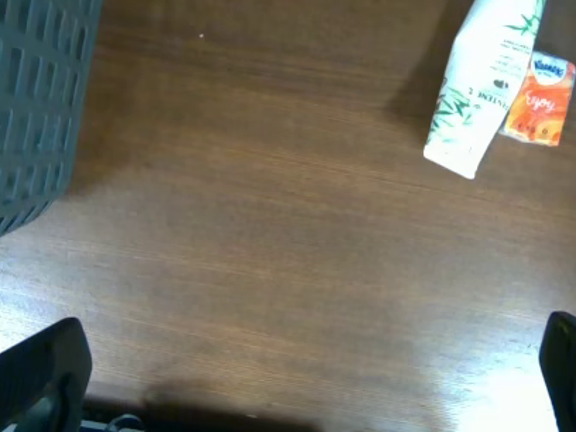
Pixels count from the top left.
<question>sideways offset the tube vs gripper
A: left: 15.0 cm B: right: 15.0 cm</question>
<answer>B</answer>
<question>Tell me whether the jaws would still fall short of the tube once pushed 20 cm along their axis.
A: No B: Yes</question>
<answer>B</answer>
